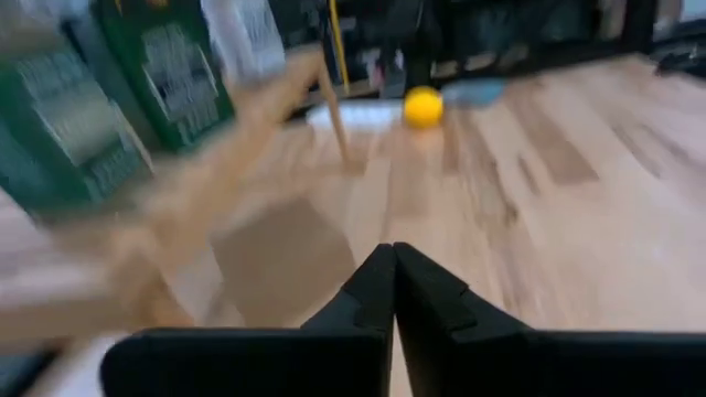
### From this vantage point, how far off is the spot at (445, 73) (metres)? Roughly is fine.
0.71 m

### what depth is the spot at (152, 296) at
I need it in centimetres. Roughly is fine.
14 cm

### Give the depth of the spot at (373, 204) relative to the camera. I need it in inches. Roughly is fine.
17 in

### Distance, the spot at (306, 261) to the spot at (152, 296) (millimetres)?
171 mm

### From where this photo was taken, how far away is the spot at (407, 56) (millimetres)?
671 mm

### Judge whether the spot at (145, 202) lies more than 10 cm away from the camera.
yes

